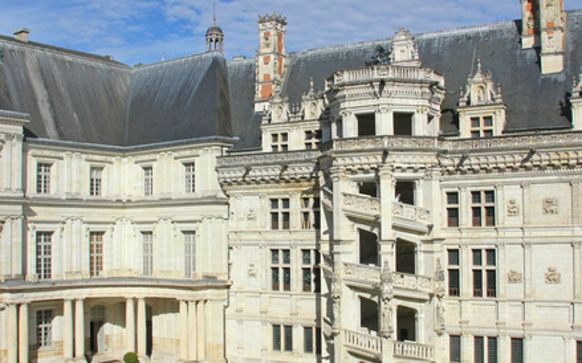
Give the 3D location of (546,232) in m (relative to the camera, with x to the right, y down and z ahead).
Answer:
(10.26, 2.05, 30.24)

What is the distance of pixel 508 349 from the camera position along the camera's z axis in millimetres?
30536

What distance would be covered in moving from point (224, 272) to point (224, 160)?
18.3 feet

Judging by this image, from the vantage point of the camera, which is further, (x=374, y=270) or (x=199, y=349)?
(x=199, y=349)

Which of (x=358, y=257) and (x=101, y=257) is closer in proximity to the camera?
(x=358, y=257)

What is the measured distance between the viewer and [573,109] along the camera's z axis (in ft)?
101

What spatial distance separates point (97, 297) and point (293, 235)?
1099 cm

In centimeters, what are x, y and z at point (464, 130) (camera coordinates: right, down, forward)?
(750, -220, 3257)

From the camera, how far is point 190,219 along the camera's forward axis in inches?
1504

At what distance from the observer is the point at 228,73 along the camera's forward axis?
4280cm

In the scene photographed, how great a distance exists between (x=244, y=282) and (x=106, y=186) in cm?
963

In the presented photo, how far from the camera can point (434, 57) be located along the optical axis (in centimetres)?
3702

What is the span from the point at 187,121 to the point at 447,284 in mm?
16411

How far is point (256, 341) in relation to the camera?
120 feet

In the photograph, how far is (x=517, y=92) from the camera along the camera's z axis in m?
33.6

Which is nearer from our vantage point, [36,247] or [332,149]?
[332,149]

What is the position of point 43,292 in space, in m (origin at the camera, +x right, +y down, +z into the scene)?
(-12.17, 5.44, 36.47)

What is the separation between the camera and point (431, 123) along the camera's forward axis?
105 feet

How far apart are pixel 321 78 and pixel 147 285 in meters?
14.0

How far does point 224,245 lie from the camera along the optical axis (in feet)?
123

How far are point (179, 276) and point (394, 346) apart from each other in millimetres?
13566
